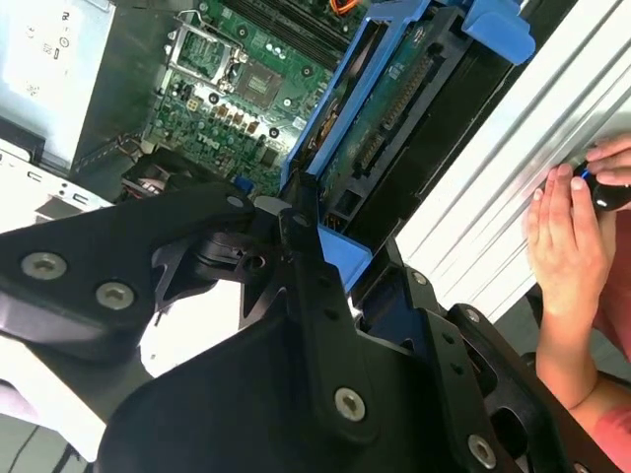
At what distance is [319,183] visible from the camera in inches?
5.89

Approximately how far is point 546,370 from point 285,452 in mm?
672

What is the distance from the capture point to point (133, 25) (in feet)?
0.982

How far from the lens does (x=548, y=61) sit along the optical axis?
1.352 ft

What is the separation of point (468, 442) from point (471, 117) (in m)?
0.087

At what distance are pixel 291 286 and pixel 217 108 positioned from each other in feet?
1.270

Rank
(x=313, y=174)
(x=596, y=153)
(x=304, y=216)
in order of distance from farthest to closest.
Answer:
(x=596, y=153) > (x=313, y=174) > (x=304, y=216)

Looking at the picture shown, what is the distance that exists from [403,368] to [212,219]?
57mm

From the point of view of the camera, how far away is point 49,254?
0.218ft

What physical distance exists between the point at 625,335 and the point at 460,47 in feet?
2.384

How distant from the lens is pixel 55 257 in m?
0.066

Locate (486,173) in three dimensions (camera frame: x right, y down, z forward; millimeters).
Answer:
(210, -74, 474)

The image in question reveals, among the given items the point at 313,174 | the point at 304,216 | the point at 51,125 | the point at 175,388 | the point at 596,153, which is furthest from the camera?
the point at 596,153

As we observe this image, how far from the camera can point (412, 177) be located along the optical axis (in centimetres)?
12.5

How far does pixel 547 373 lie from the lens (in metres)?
0.598

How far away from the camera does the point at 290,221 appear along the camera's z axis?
0.367ft

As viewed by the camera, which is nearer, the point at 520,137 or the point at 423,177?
the point at 423,177

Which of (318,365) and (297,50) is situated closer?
(318,365)

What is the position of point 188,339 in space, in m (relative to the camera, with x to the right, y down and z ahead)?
(-0.198, 0.166, 0.619)

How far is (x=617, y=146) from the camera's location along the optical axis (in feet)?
1.356

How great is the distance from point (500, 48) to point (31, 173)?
1.128ft

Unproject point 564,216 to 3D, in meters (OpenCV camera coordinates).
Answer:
(0.288, -0.021, 0.445)
